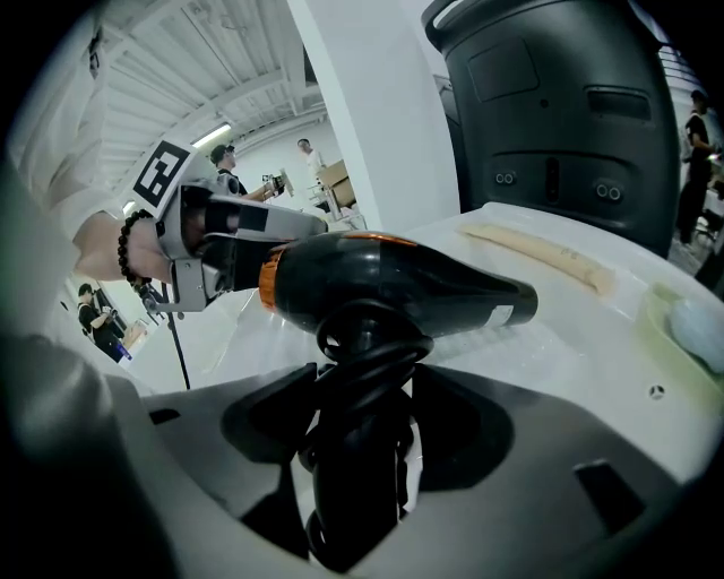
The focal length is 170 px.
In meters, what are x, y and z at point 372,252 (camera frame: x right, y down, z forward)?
(0.005, -0.018, 0.096)

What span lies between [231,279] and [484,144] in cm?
57.6

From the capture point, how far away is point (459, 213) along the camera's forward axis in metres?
0.43

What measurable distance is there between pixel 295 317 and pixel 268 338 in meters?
0.11

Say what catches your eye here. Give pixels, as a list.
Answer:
- cord (368, 351)

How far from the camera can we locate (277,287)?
10.5cm

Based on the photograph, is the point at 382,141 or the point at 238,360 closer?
the point at 238,360

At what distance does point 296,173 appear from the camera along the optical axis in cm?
306.7

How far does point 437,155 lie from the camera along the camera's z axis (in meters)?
0.34

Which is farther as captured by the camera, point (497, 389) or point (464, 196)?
point (464, 196)

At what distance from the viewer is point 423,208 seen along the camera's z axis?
0.40 meters

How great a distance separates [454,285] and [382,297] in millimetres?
45

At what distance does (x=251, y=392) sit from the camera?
0.06 metres

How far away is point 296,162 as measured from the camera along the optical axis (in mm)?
3005

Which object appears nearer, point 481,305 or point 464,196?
point 481,305

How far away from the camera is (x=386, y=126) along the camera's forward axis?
288 mm

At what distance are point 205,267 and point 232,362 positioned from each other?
0.11 meters

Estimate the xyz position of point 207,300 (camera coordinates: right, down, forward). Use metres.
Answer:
(-0.145, 0.015, 0.125)
